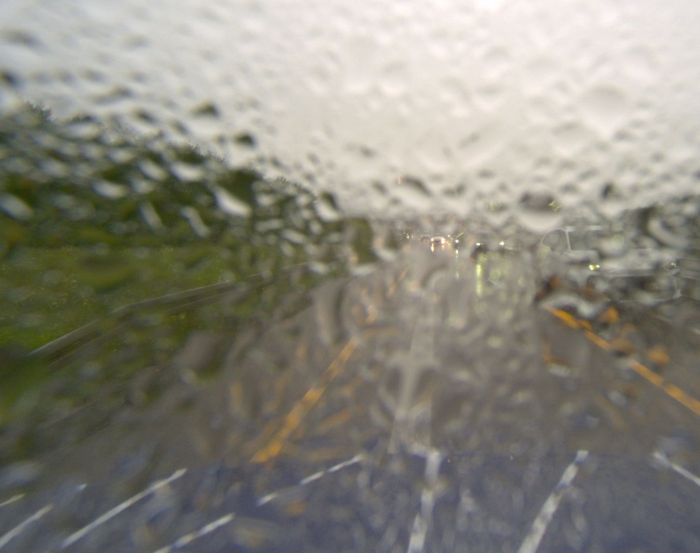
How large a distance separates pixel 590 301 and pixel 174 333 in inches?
275

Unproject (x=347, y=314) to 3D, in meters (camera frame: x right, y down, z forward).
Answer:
(0.05, 0.77, 9.31)

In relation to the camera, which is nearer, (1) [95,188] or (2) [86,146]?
(1) [95,188]

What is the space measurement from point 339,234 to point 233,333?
216 feet

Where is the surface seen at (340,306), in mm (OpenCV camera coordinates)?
(-85, 678, 10248)

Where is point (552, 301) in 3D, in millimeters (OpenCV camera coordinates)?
(4635, 607, 9103)

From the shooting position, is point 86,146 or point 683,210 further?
point 683,210

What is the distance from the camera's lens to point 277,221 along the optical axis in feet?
200

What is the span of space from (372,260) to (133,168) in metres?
33.3

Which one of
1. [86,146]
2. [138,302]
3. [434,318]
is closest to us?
[434,318]

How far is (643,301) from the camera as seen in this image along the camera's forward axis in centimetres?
692

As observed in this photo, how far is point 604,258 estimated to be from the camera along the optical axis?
24.5 ft

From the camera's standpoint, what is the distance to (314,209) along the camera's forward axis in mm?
71503

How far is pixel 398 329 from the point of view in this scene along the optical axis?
7.52 metres

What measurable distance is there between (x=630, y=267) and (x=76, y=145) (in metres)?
46.6

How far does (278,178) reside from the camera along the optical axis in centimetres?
6408

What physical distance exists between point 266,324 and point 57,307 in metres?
4.51

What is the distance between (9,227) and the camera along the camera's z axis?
118ft

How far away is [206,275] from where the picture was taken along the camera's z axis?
18.4 metres

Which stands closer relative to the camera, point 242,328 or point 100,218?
point 242,328

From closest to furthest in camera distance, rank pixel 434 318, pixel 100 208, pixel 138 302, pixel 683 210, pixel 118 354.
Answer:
pixel 118 354
pixel 434 318
pixel 138 302
pixel 100 208
pixel 683 210

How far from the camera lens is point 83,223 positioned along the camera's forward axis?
132 feet

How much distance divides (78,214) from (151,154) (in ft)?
30.0
